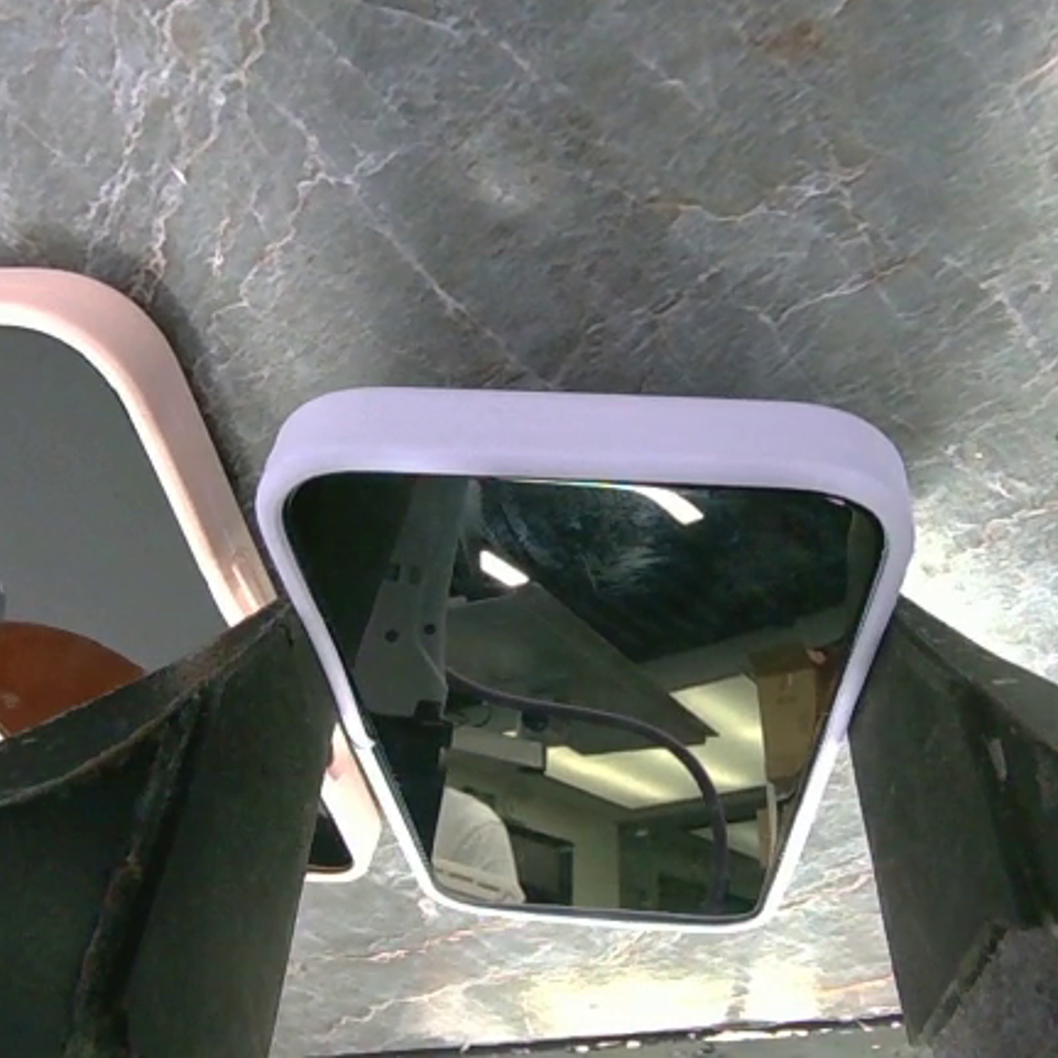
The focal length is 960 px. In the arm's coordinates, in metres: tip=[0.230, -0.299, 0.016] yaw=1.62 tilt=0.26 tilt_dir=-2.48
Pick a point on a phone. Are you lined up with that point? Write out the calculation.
Phone: at (82, 544)
Spot straight below the gripper: (593, 594)
Gap right in the image ≈ -0.082 m
Gap up in the image ≈ 0.005 m
Image right, in the arm's axes = (cos(yaw), sin(yaw)) = (cos(1.62), sin(1.62)) = (-0.049, 0.999)
Image up, in the arm's axes = (-sin(yaw), cos(yaw)) = (-0.999, -0.049)
Move = gap right * image right + gap up * image up = -0.082 * (-0.049, 0.999) + 0.005 * (-0.999, -0.049) = (-0.001, -0.082) m
Goal = tip + move = (0.230, -0.299) + (-0.001, -0.082) = (0.229, -0.381) m
Length of the move = sqrt((-0.001)^2 + (-0.082)^2) = 0.082 m
Lined up (within 0.02 m)? 0.082 >= 0.02, so no
